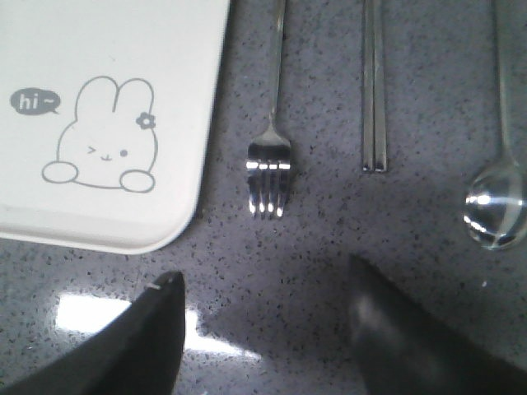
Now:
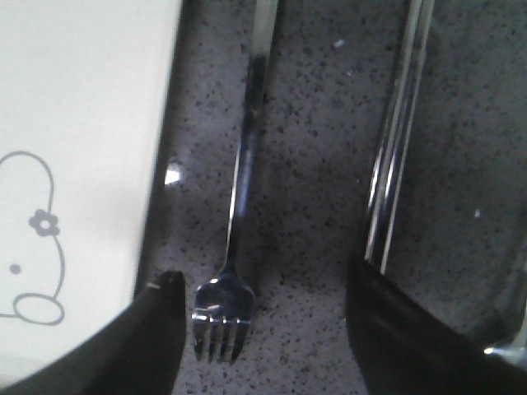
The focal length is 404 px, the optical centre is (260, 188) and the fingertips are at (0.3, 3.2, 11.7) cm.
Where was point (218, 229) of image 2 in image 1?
[261, 118]
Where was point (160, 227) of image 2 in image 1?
[221, 121]
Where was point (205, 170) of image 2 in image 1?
[250, 81]
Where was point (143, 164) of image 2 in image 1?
[210, 77]
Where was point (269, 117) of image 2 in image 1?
[289, 46]
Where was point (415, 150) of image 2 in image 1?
[389, 55]
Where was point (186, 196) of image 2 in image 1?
[238, 98]
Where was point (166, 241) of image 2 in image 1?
[226, 129]
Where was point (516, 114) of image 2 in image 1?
[453, 28]
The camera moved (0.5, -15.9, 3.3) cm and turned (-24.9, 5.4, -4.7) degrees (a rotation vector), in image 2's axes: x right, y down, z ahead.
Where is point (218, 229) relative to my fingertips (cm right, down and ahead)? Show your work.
Match in image 1: (261, 118)
Lens distortion: small
Without the rotation = (261, 118) rotated by (24.9, -5.4, 4.7) degrees = (234, -94)
Shift in y = -94 - 229 = -323 px
Pixels from centre = -94 - 188 = -282 px
Depth = (focal length * move down - pixels from centre * move ahead) / shift = (404 * (-15.9) - (-282) * 3.3) / (-323) = (-6423.6 - (-930.6)) / (-323) = -5493 / (-323) = 17.0 cm
Right of the camera = (x - centre x) * depth / focal length = (218 - 260) * 17.0 / 404 = -1.8 cm
Down from the camera = (y - centre y) * depth / focal length = (229 - 188) * 17.0 / 404 = 1.7 cm
From the fingertips = (right, down, depth) - fingertips = (-1.8, 1.7, 17.0) - (0.3, 3.2, 11.7) = (-2.1, -1.5, 5.3) cm
Would closing now pinch that exact spot? no
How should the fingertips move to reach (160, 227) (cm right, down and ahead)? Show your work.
Match in image 1: (221, 121)
Lens distortion: small
Without the rotation = (221, 121) rotated by (24.9, -5.4, 4.7) degrees = (185, -96)
Shift in y = -96 - 227 = -323 px
Pixels from centre = -96 - 188 = -284 px
Depth = (focal length * move down - pixels from centre * move ahead) / shift = (404 * (-15.9) - (-284) * 3.3) / (-323) = (-6423.6 - (-937.2)) / (-323) = -5486.4 / (-323) = 17.0 cm
Right of the camera = (x - centre x) * depth / focal length = (160 - 260) * 17.0 / 404 = -4.2 cm
Down from the camera = (y - centre y) * depth / focal length = (227 - 188) * 17.0 / 404 = 1.6 cm
From the fingertips = (right, down, depth) - fingertips = (-4.2, 1.6, 17.0) - (0.3, 3.2, 11.7) = (-4.5, -1.6, 5.3) cm
Would closing now pinch that exact spot? no
